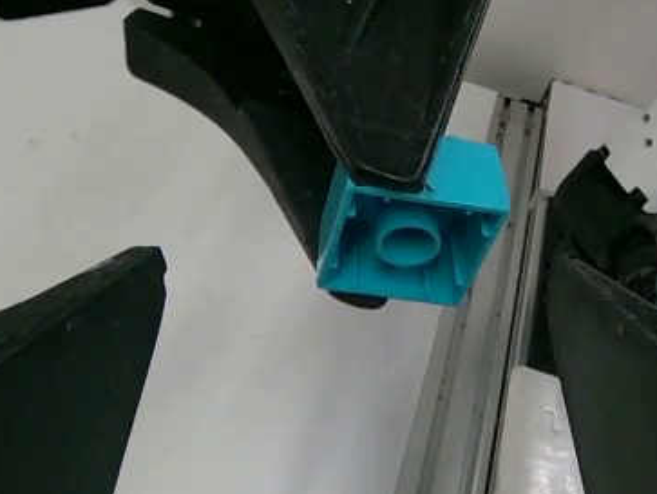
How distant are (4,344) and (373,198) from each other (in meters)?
0.071

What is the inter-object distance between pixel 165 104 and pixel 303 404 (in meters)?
0.343

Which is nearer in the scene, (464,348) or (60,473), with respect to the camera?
(60,473)

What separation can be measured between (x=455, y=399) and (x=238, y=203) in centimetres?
25.4

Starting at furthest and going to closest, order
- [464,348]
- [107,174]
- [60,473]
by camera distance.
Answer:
[107,174], [464,348], [60,473]

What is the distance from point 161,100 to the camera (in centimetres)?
71.4

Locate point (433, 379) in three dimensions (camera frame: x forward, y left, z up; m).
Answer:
(0.569, -0.084, -0.104)

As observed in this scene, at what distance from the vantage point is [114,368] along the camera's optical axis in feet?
0.431

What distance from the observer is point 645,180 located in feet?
1.609

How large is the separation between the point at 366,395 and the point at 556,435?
14.8 cm

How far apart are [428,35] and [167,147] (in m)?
0.556

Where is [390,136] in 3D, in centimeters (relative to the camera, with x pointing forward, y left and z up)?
(12.9, -1.1, 2.0)

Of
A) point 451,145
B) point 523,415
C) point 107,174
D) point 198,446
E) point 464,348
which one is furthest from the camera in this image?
point 107,174

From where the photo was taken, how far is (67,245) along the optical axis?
1.949 feet

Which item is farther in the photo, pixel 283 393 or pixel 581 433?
pixel 283 393

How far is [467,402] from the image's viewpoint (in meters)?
0.568

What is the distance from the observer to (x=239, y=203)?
64.5 centimetres

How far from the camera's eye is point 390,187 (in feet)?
0.422

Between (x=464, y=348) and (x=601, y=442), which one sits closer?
(x=601, y=442)

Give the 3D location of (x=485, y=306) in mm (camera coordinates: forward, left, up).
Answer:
(629, -140, -53)

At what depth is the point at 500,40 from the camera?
79.8 centimetres

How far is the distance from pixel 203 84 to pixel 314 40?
2.68 inches

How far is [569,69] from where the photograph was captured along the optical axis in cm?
79.6
